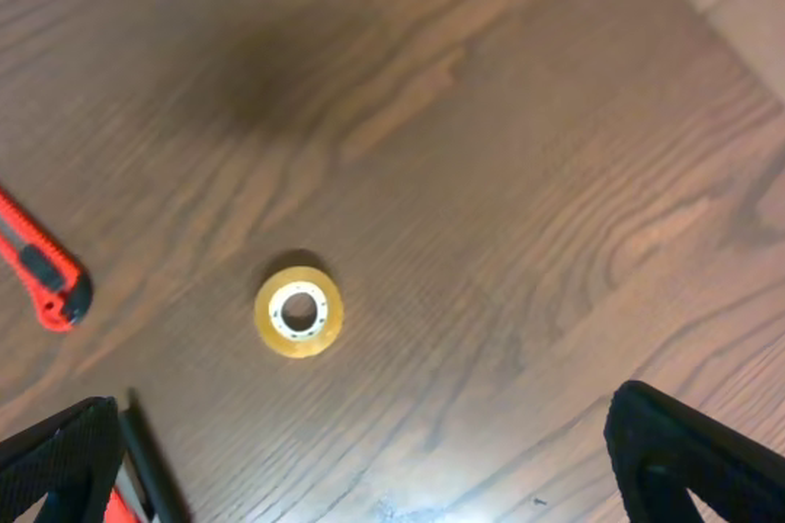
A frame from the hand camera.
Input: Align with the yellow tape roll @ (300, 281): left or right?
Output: left
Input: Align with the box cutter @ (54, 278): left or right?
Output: left
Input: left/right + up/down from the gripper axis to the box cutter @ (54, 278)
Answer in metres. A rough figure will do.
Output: left by 0.19 m, then down by 0.06 m
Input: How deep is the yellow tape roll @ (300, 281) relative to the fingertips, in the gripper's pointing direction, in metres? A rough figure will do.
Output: about 0.19 m
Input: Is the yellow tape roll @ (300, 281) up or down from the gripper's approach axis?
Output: down
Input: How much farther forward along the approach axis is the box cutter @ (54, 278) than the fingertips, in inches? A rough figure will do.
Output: about 8 in
